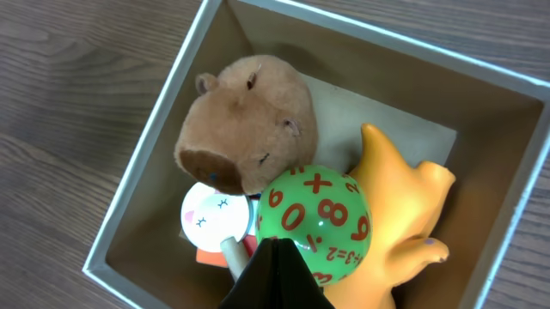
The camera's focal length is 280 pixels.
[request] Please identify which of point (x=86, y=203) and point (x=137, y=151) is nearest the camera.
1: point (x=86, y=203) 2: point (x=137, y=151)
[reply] 2: point (x=137, y=151)
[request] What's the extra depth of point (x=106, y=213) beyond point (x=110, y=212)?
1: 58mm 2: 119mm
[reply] 2: 119mm
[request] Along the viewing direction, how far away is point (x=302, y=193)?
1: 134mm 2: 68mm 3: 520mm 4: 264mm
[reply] 1: 134mm
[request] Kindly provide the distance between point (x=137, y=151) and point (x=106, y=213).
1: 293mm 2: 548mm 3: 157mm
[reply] 3: 157mm
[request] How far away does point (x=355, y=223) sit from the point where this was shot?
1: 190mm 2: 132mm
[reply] 2: 132mm
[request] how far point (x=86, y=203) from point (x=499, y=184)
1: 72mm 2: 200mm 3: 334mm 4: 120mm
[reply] 3: 334mm
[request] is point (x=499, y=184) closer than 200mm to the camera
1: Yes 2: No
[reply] 1: Yes
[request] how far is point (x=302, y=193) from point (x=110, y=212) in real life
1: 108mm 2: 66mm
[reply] 1: 108mm
